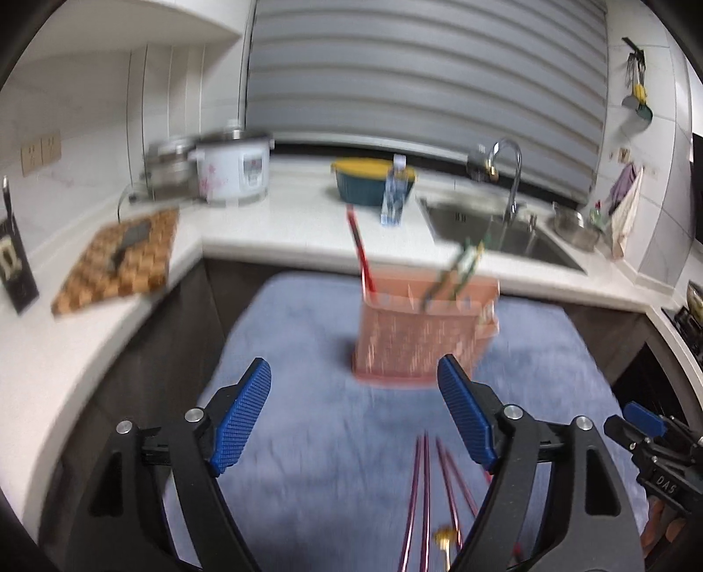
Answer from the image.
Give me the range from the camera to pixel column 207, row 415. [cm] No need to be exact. 7 cm
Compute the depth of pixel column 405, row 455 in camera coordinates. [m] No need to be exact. 0.27 m
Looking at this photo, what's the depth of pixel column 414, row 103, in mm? 852 mm
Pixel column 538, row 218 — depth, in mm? 997 mm
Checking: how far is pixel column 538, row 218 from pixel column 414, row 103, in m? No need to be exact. 0.75 m
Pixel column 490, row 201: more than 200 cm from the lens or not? no
